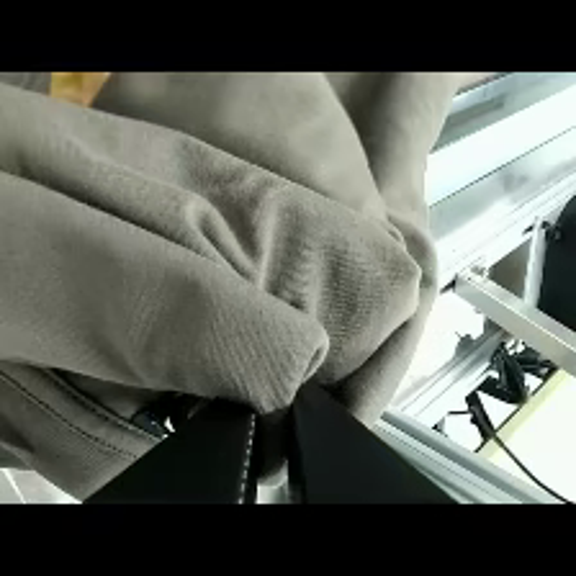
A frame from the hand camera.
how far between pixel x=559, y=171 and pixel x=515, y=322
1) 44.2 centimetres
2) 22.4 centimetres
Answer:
2
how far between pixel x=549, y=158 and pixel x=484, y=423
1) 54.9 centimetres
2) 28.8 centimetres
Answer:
2
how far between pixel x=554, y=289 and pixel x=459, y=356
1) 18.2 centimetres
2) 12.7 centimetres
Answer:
2
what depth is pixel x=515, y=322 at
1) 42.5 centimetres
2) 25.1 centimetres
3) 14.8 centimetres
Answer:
1
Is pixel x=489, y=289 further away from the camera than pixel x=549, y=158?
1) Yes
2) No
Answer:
2
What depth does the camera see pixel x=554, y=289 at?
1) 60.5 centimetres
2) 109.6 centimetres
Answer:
1
